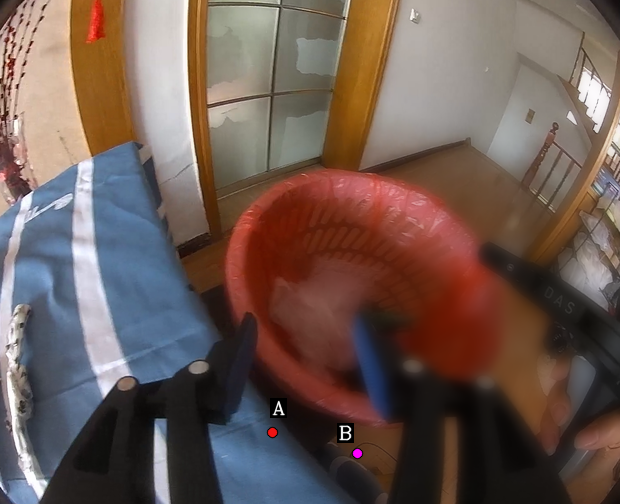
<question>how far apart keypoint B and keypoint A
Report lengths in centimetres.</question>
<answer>82.6 cm</answer>
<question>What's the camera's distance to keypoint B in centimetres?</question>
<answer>65.9 cm</answer>
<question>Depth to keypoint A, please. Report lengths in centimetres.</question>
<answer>11.4 cm</answer>
